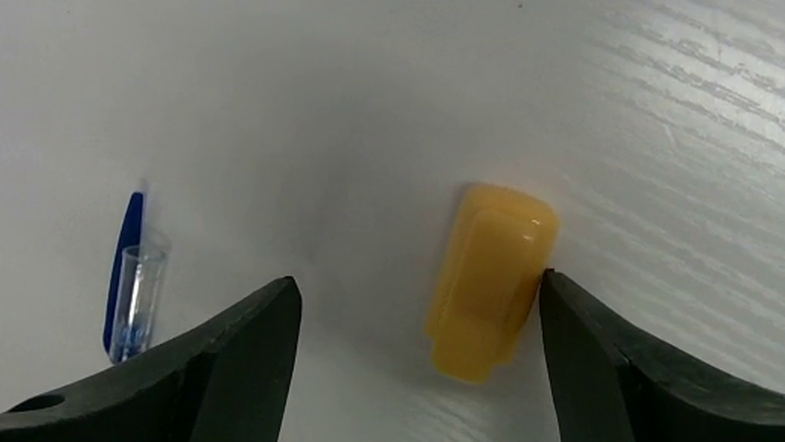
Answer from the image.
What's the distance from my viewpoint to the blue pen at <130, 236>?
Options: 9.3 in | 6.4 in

6.4 in

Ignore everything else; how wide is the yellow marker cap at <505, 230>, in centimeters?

2.3 cm

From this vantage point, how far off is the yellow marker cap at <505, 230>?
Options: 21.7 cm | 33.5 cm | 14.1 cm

14.1 cm

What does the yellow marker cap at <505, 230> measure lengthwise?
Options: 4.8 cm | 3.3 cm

4.8 cm

